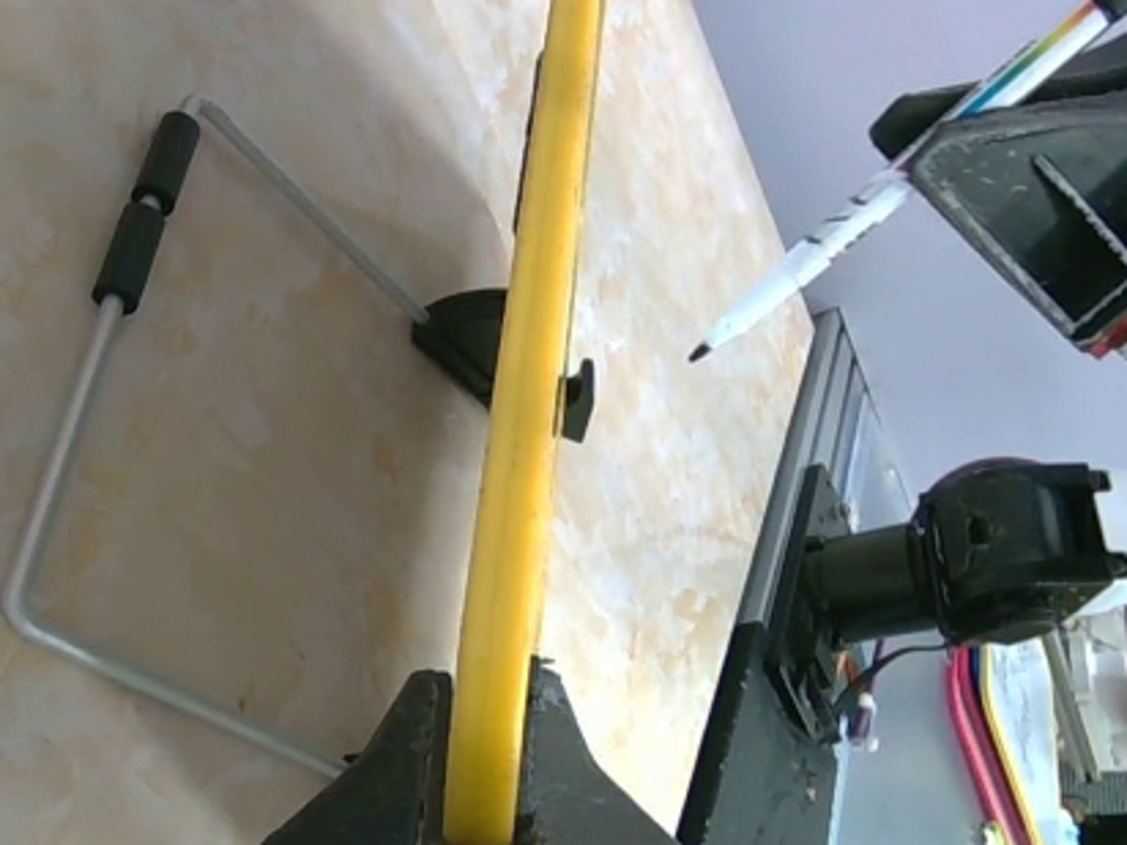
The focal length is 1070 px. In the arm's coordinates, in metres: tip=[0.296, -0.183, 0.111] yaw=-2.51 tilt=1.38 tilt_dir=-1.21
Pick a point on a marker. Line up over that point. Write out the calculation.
Marker: pixel (1013, 80)
Going straight down, the gripper lands at: (71, 773)
Offset right in the image ≈ 0.127 m
Offset up in the image ≈ 0.171 m
Image right, in the arm's axes = (cos(yaw), sin(yaw)) = (cos(-2.51), sin(-2.51)) = (-0.807, -0.590)
Image up, in the arm's axes = (-sin(yaw), cos(yaw)) = (0.590, -0.807)
Move = offset right × image right + offset up × image up = 0.127 × (-0.807, -0.590) + 0.171 × (0.590, -0.807) = (-0.002, -0.213) m
Goal = tip + move = (0.296, -0.183) + (-0.002, -0.213) = (0.294, -0.396) m
Length of the move = √((-0.002)² + (-0.213)²) = 0.213 m
Lined up already (within 0.02 m)? 0.213 ≥ 0.02, so no
